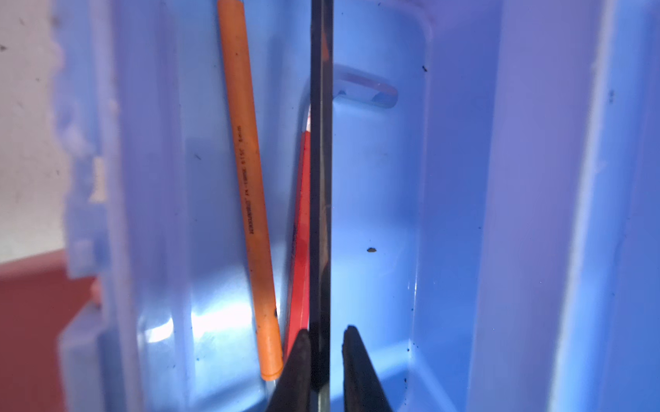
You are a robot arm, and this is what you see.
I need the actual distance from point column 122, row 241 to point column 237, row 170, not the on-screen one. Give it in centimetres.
Around 7.0 centimetres.
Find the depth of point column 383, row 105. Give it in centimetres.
Roughly 14.4 centimetres from the viewpoint.
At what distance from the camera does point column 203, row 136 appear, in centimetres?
Maybe 10.7 centimetres.
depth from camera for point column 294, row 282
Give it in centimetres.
The depth is 13.0 centimetres.
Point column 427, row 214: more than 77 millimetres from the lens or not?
yes
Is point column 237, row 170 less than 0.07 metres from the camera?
no
